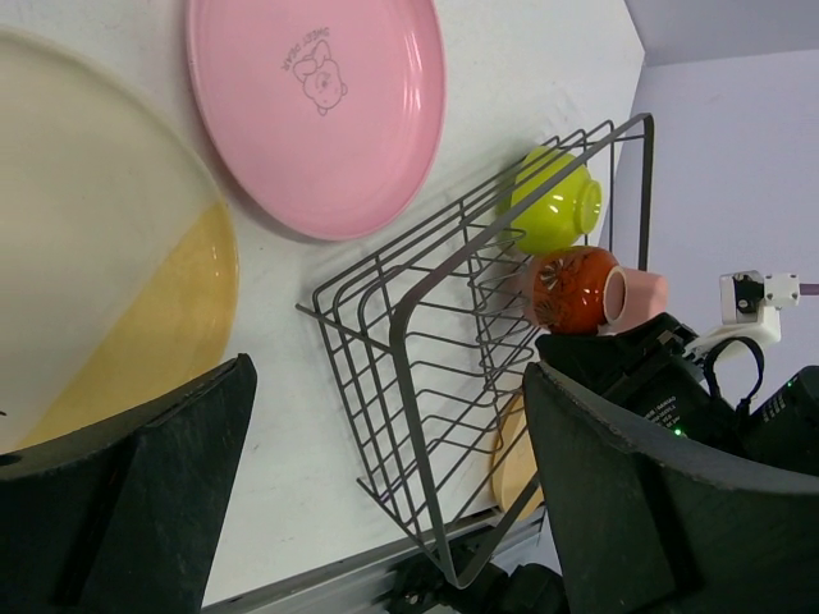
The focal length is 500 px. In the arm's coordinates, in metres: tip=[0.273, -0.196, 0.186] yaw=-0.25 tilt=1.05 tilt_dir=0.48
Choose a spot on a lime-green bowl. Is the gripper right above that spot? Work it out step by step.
Lime-green bowl: pixel (564, 214)
Going straight down, the gripper lands at: (132, 288)
Offset right in the image ≈ 0.369 m
Offset up in the image ≈ 0.020 m
Image right, in the arm's axes = (cos(yaw), sin(yaw)) = (cos(-0.25), sin(-0.25)) = (0.969, -0.247)
Image up, in the arm's axes = (-sin(yaw), cos(yaw)) = (0.247, 0.969)
Move = offset right · image right + offset up · image up = 0.369 · (0.969, -0.247) + 0.020 · (0.247, 0.969) = (0.363, -0.072) m
Target = tip + move = (0.273, -0.196) + (0.363, -0.072) = (0.636, -0.268) m
Length of the move = √(0.363² + (-0.072)²) = 0.370 m
Lined up (within 0.02 m)? 0.370 ≥ 0.02, so no
